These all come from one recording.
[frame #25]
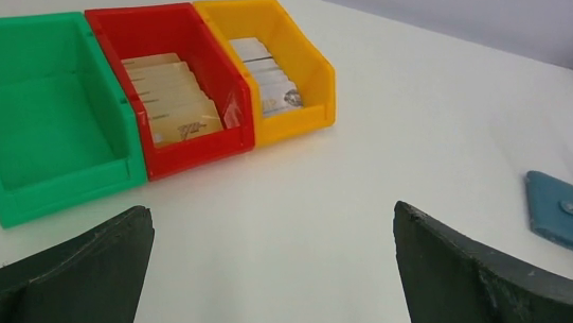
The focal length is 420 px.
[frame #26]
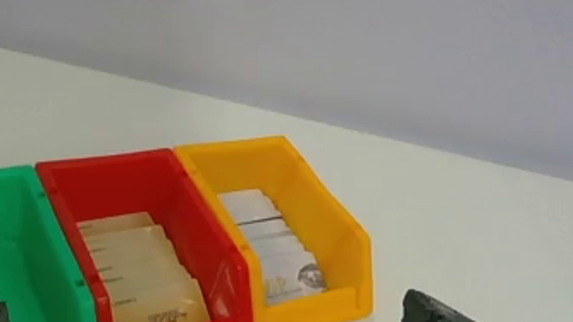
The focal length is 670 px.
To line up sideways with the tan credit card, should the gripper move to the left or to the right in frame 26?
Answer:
left
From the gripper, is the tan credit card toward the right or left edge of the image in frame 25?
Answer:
left
